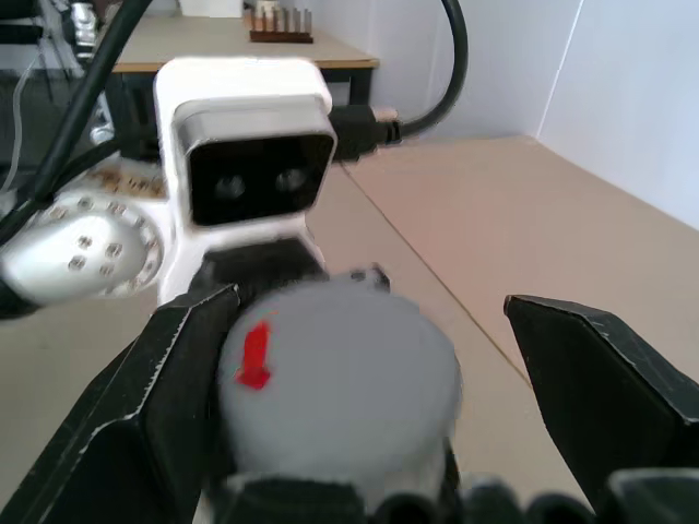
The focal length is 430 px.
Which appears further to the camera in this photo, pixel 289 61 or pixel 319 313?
pixel 289 61

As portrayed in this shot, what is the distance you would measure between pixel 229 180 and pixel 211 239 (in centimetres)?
2.9

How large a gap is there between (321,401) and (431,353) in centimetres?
2.4

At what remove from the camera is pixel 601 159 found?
2.199 ft

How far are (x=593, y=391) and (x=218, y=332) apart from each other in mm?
68

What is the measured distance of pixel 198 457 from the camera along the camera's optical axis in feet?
0.22

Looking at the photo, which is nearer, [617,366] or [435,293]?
[617,366]

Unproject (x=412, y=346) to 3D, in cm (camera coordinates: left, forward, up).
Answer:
(-1.3, 8.4, -1.7)

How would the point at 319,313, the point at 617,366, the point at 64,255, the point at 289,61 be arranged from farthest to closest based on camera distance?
the point at 64,255, the point at 289,61, the point at 319,313, the point at 617,366

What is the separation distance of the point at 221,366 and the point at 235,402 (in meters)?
0.01

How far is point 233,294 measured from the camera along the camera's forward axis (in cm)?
9.3

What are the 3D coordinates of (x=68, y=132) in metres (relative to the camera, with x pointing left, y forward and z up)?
(0.082, 0.128, 0.039)

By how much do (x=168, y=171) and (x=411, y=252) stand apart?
1.257ft

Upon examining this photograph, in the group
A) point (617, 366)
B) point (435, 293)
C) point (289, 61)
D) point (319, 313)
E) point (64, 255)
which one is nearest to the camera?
point (617, 366)

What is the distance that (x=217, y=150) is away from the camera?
0.11 metres

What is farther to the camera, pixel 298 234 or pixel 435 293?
pixel 435 293

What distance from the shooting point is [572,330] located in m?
0.08

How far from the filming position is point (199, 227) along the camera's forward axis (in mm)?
135

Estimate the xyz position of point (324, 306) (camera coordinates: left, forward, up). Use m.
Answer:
(0.004, 0.092, -0.010)

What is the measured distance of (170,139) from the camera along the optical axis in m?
0.11

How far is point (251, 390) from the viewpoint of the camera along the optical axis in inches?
3.00

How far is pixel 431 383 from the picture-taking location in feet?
0.26

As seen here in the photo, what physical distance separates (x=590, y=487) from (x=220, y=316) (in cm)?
7.3
